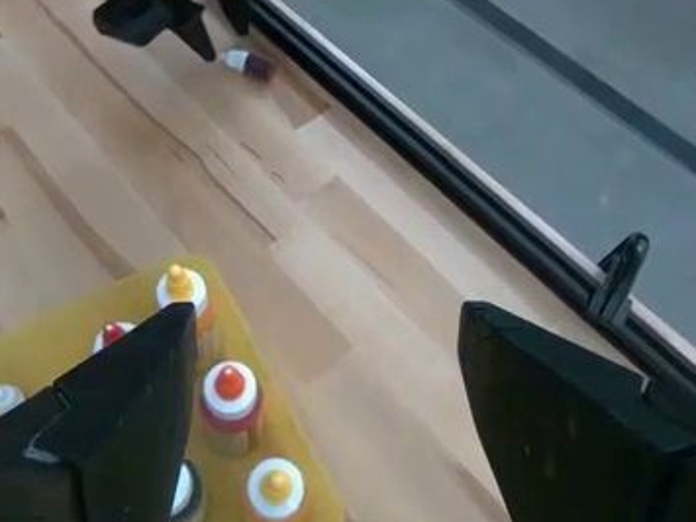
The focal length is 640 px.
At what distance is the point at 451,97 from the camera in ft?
5.587

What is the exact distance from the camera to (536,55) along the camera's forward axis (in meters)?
1.817

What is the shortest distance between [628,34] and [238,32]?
66.61 inches

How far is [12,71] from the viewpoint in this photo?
0.515m

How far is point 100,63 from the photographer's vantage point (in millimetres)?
530

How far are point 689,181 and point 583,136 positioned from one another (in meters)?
0.275

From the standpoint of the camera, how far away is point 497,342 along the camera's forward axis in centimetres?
9.9

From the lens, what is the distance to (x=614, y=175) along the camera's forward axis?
5.432ft

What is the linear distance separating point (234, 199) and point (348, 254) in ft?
0.319

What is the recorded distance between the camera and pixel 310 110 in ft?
1.750

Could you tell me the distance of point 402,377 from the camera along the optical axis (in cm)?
44.0

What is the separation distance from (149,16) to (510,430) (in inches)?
16.95

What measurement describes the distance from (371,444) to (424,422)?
0.038 meters

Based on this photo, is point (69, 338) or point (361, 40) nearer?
point (69, 338)

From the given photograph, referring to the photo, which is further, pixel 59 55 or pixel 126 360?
pixel 59 55

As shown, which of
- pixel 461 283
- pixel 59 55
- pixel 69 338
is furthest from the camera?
pixel 59 55

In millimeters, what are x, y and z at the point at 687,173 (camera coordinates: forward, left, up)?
(1689, -850, 223)

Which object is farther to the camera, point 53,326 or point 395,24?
point 395,24

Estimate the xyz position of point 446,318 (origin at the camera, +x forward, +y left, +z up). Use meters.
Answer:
(0.463, -0.067, -0.040)

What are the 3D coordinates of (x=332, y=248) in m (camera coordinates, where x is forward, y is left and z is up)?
(0.477, 0.013, 0.010)

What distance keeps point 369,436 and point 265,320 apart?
103mm

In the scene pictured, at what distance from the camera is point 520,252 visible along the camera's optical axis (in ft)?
1.606

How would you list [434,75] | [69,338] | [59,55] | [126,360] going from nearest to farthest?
[126,360] < [69,338] < [59,55] < [434,75]
